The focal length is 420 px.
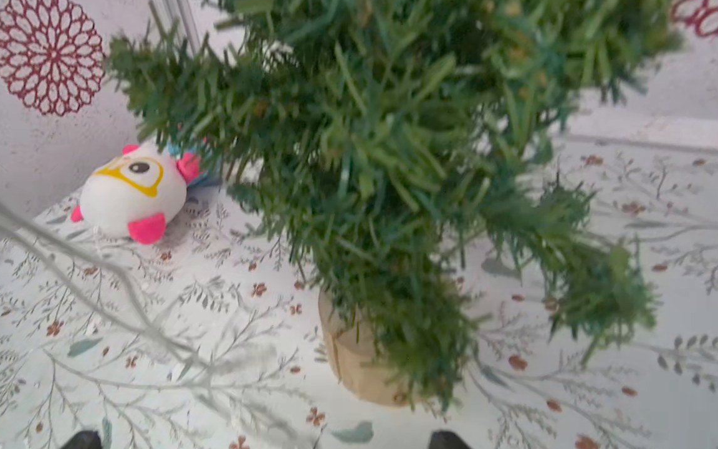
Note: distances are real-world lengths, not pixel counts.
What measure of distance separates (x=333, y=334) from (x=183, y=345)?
0.146 meters

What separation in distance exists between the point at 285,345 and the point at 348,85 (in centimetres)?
25.5

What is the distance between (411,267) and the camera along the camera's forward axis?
144mm

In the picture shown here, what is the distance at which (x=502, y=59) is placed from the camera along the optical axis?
0.131 metres

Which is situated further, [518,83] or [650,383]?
[650,383]

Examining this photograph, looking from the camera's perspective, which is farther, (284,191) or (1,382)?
(1,382)

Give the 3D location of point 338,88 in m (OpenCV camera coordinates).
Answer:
(-0.007, -0.038, 0.126)

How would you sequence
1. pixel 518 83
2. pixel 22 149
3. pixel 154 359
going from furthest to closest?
pixel 22 149, pixel 154 359, pixel 518 83

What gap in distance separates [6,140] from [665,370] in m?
0.758

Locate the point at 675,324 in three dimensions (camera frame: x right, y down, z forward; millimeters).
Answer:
(204, 62, 335)

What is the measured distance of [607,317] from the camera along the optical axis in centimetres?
17.0

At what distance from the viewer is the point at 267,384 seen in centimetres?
31.1

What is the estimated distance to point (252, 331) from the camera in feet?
1.145

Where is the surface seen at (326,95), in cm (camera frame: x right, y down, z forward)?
(-1.1, -3.8, 13.2)

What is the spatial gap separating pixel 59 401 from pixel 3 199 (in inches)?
15.87

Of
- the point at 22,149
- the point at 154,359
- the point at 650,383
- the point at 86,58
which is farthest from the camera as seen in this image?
the point at 86,58

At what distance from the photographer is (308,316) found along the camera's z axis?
358 millimetres

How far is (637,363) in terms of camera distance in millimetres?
314

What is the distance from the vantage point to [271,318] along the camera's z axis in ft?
1.171

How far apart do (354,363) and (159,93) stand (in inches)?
7.98

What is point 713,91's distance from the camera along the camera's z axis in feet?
1.627

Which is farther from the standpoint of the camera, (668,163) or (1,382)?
(668,163)

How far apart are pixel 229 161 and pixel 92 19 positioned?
0.650 metres
